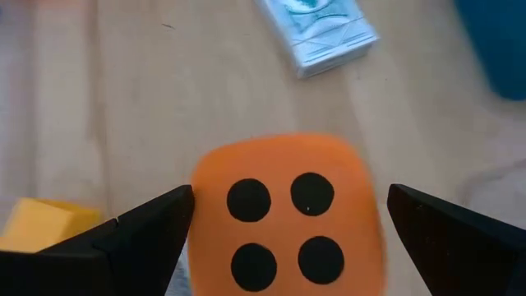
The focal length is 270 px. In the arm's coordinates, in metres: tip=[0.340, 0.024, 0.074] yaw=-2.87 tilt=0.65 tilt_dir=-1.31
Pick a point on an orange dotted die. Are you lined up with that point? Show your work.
Orange dotted die: pixel (285, 241)
Where the gripper would land if lowered straight down: (289, 194)
Error right in the picture ~ -0.002 m
Error up in the picture ~ -0.018 m
Picture right, in the arm's axes = (cos(yaw), sin(yaw)) = (cos(-2.87), sin(-2.87)) = (-0.963, -0.268)
Picture up, in the arm's axes = (-sin(yaw), cos(yaw)) = (0.268, -0.963)
Move = error right * picture right + error up * picture up = -0.002 * (-0.963, -0.268) + (-0.018) * (0.268, -0.963) = (-0.003, 0.018) m
New position = tip + move = (0.340, 0.024) + (-0.003, 0.018) = (0.337, 0.042) m
Length of the move = sqrt((-0.003)**2 + 0.018**2) = 0.018 m
Lined up (within 0.02 m)? 0.018 < 0.02, so yes
